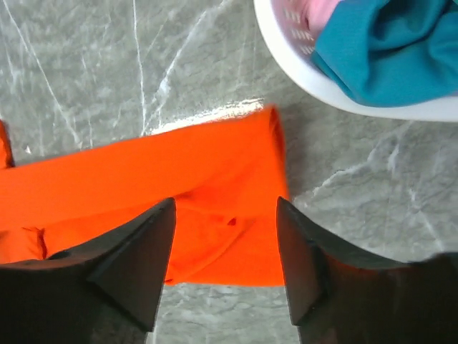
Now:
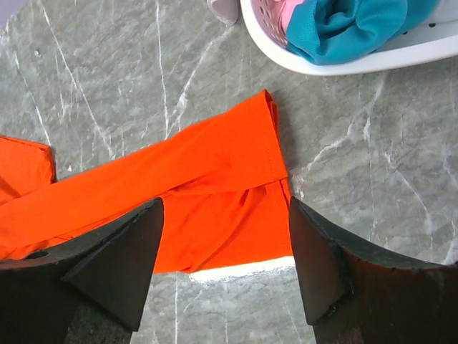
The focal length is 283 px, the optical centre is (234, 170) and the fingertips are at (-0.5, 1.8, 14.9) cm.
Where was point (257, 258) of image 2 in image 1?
[246, 282]
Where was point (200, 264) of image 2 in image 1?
[181, 279]
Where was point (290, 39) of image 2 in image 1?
[323, 53]
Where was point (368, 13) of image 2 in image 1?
[451, 39]
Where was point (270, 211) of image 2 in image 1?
[264, 238]
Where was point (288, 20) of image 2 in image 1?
[323, 21]
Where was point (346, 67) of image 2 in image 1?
[397, 111]
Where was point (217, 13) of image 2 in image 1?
out of view
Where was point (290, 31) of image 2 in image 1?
[325, 42]
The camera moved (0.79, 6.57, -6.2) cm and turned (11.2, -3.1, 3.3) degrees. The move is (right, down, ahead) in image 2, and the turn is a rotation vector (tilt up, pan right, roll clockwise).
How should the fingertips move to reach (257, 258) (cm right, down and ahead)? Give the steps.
Match in image 1: (246, 282)
Lens distortion: small
Corrected for the turn = (246, 282) rotated by (-11.2, 3.1, -3.3) degrees = (272, 352)
Parallax in y = 352 - 258 = 94 px
Pixels from centre = 352 - 170 = 182 px
Depth = (focal length * move down - pixels from centre * move ahead) / parallax = (283 * 6.57 - 182 * (-6.2)) / 94 = (1859.31 - (-1128.4)) / 94 = 2987.71 / 94 = 31.8 cm
Right of the camera = (x - centre x) * depth / focal length = (257 - 234) * 31.8 / 283 = 2.6 cm
Down from the camera = (y - centre y) * depth / focal length = (258 - 170) * 31.8 / 283 = 9.9 cm
Offset = (right, down, depth) - fingertips = (2.6, 9.9, 31.8) - (-0.5, 1.8, 14.9) = (3.1, 8.1, 16.9) cm
Would closing now pinch that exact spot? no
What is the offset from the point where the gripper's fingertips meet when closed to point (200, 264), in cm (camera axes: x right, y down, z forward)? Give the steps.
Match in image 1: (181, 279)
Lens distortion: small
Corrected for the turn = (181, 279) rotated by (-11.2, 3.1, -3.3) degrees = (201, 350)
Parallax in y = 350 - 264 = 86 px
Pixels from centre = 350 - 170 = 180 px
Depth = (focal length * move down - pixels from centre * move ahead) / parallax = (283 * 6.57 - 180 * (-6.2)) / 86 = (1859.31 - (-1116)) / 86 = 2975.31 / 86 = 34.6 cm
Right of the camera = (x - centre x) * depth / focal length = (200 - 234) * 34.6 / 283 = -4.2 cm
Down from the camera = (y - centre y) * depth / focal length = (264 - 170) * 34.6 / 283 = 11.5 cm
Offset = (right, down, depth) - fingertips = (-4.2, 11.5, 34.6) - (-0.5, 1.8, 14.9) = (-3.7, 9.7, 19.7) cm
Would closing now pinch that exact spot? no
